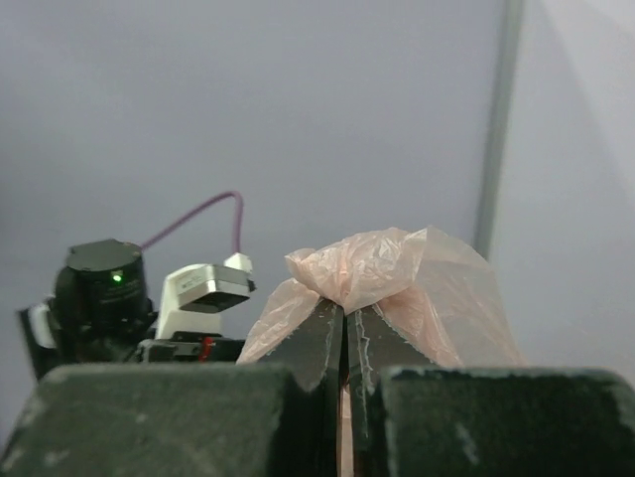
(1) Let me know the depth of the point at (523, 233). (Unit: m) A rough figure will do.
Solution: approx. 0.89 meters
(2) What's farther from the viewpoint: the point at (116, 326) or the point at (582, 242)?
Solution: the point at (582, 242)
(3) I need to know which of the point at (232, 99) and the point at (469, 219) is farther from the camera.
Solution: the point at (469, 219)
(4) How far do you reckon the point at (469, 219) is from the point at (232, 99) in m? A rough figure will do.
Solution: approx. 0.58 meters
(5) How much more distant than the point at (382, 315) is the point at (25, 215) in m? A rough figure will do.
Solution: approx. 0.58 meters
